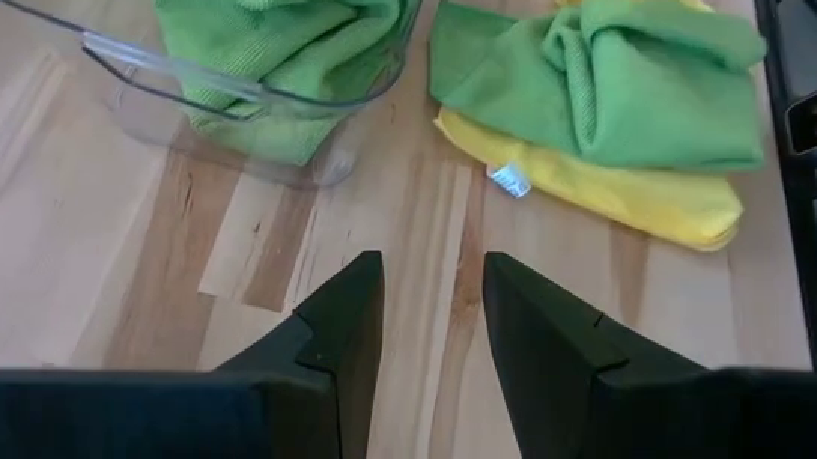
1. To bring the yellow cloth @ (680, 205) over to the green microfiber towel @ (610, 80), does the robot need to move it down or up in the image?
up
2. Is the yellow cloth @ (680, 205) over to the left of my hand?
no
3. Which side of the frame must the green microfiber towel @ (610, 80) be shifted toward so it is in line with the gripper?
left
